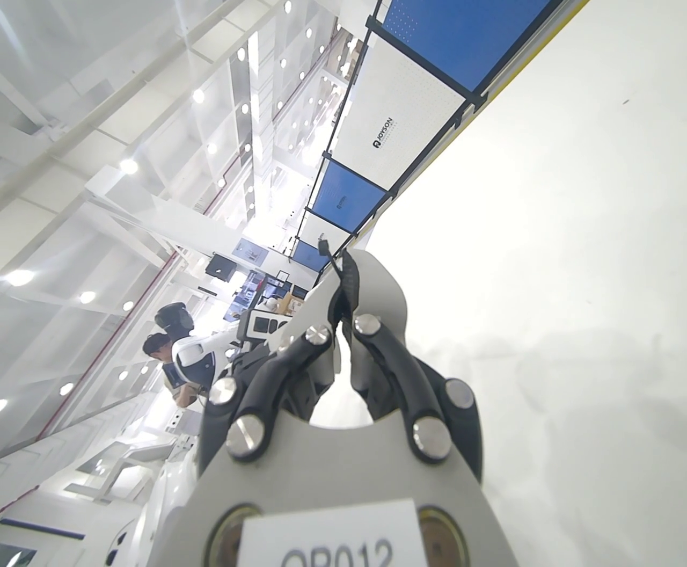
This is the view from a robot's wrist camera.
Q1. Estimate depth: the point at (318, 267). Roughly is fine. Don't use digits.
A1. eighteen feet

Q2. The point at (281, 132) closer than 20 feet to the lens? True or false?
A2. false

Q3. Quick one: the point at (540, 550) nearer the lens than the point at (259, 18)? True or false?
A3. true

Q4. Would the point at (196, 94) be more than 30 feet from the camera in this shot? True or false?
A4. false

